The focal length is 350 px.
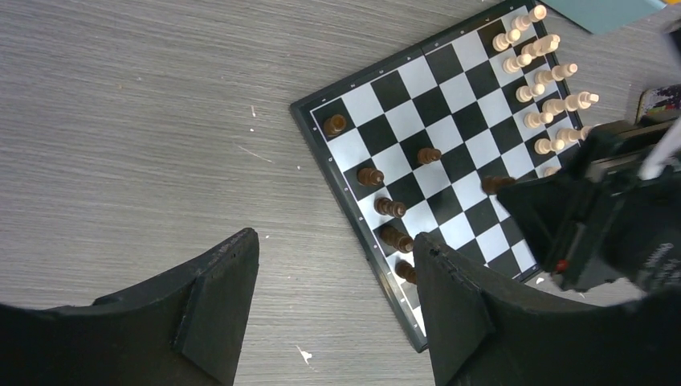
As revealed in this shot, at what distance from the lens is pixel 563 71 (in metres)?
0.333

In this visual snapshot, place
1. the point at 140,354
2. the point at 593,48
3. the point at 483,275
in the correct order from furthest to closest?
1. the point at 593,48
2. the point at 483,275
3. the point at 140,354

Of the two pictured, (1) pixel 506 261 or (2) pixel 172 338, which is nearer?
(2) pixel 172 338

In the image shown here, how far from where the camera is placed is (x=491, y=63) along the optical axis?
0.355 m

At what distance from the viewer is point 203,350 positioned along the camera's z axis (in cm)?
9.0

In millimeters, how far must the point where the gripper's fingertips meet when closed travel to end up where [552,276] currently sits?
148

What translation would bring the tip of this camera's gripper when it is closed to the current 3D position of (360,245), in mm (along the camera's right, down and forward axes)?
(23, 33, 203)

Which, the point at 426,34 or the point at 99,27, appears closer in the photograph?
the point at 99,27

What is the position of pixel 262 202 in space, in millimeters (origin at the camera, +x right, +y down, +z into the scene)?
(-74, 7, 330)

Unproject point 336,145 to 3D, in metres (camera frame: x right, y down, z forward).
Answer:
(-0.004, -0.047, 0.325)

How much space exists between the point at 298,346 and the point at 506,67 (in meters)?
0.352

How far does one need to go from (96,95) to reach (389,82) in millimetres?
260

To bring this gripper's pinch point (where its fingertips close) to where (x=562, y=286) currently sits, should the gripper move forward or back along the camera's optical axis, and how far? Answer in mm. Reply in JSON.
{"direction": "forward", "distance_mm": 56}

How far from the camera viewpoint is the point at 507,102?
36.0 centimetres

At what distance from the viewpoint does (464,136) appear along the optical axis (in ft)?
1.156

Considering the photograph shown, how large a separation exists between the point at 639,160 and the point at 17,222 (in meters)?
0.431

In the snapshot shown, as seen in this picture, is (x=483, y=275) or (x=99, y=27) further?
(x=99, y=27)

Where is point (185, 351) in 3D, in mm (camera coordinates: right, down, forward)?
(-35, 36, 79)

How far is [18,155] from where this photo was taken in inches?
11.27

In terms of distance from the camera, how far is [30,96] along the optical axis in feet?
0.937

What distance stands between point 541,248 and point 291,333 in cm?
23.8

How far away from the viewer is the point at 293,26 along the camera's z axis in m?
0.327

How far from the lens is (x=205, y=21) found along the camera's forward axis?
0.311 metres

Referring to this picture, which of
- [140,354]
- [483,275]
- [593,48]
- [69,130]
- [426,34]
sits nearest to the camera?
[140,354]

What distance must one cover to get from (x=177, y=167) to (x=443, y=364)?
284 millimetres

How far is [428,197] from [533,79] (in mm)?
172

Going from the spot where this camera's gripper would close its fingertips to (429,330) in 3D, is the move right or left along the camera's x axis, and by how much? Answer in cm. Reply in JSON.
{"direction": "right", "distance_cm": 3.4}
